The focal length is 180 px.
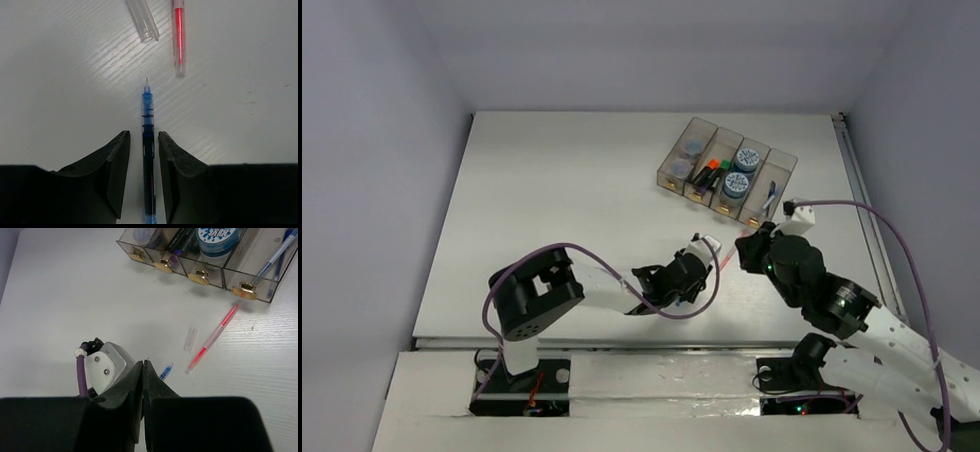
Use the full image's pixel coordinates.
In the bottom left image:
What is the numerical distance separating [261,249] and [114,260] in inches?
12.88

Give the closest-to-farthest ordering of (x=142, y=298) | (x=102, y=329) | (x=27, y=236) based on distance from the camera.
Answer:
(x=142, y=298), (x=102, y=329), (x=27, y=236)

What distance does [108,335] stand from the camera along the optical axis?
0.42 m

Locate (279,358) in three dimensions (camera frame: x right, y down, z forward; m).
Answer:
(0.194, 0.026, 0.273)

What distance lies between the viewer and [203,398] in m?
0.03

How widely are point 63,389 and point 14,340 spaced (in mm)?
285

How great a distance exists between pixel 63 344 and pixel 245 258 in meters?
0.45

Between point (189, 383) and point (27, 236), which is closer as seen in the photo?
point (189, 383)

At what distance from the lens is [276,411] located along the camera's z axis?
25.9 cm

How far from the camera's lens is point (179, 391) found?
32.4 cm

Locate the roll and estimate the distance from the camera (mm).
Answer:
[218,236], 283 mm

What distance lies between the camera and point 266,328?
290 millimetres

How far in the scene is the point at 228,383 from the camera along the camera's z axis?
0.965 feet

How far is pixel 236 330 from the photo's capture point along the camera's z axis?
1.010 ft

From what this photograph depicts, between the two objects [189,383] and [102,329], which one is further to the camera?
[102,329]

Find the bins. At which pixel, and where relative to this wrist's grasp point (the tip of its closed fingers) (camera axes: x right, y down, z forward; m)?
(261,270), offset (0.195, -0.139, 0.161)

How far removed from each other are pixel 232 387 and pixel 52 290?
21.84 inches

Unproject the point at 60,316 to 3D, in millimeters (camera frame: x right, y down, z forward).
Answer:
(-249, -69, 508)

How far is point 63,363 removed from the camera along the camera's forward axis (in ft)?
1.51
